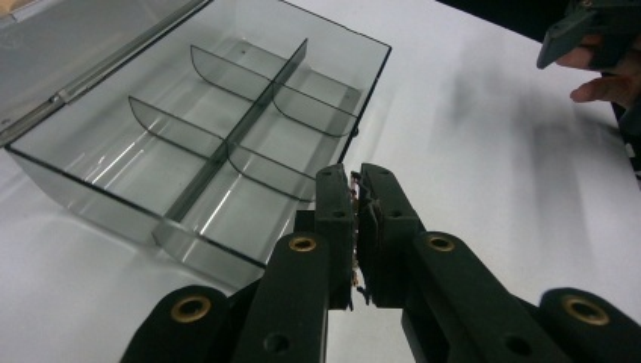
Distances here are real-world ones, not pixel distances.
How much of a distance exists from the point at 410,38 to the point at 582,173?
19.4 centimetres

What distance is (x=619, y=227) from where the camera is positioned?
242 mm

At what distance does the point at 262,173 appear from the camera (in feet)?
0.62

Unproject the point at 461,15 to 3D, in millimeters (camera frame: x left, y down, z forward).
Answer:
(-163, -192, 377)

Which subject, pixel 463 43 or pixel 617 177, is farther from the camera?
pixel 463 43

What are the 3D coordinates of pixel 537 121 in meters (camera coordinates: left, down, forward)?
(-0.195, -0.054, 0.294)

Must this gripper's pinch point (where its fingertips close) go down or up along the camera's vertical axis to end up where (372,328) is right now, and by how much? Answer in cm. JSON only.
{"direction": "down", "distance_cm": 6.5}

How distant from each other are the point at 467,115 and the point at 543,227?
10.5 centimetres

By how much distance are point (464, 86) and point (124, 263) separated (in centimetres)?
29.5

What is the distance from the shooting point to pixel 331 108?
0.686 ft

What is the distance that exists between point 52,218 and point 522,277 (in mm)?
259

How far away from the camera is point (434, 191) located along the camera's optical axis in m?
0.22

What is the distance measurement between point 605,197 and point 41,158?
0.37 meters

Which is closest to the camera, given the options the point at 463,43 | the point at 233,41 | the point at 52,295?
the point at 52,295

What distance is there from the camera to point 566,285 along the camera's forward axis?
0.20 m

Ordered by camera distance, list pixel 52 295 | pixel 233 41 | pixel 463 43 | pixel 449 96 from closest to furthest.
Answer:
pixel 52 295
pixel 233 41
pixel 449 96
pixel 463 43

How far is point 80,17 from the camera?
0.24m

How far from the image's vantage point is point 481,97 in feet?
0.97

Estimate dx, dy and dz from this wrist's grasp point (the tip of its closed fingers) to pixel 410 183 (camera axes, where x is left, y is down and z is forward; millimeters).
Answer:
(-51, -6, 107)

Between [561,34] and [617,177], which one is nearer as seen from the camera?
[561,34]

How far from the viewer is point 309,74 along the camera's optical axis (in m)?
0.26

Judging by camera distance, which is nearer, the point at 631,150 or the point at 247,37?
the point at 247,37

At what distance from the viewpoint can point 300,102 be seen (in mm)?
215

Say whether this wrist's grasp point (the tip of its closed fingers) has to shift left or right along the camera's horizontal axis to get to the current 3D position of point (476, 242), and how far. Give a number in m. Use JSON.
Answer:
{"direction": "right", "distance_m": 0.089}

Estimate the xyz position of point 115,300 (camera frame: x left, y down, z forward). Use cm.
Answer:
(9.1, 5.2, 14.4)

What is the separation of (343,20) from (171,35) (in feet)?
0.60

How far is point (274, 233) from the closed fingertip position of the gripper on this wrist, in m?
0.08
